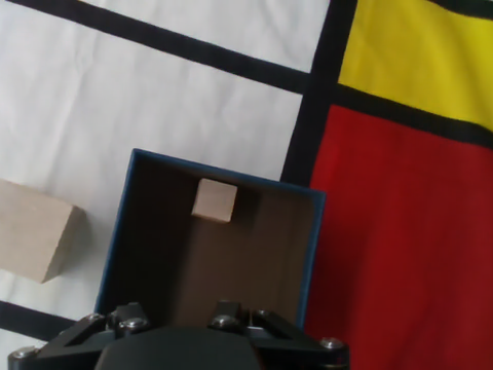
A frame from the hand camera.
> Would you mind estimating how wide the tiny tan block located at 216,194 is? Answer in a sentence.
The breadth of the tiny tan block located at 216,194 is about 3.1 cm.
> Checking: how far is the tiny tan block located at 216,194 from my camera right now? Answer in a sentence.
The scene depth at the tiny tan block located at 216,194 is 37.2 cm.
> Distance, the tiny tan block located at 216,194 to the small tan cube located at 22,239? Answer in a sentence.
The estimated distance from the small tan cube located at 22,239 to the tiny tan block located at 216,194 is 15.0 cm.
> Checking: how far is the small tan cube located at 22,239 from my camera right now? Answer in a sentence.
Judging by eye, the small tan cube located at 22,239 is 32.9 cm from the camera.
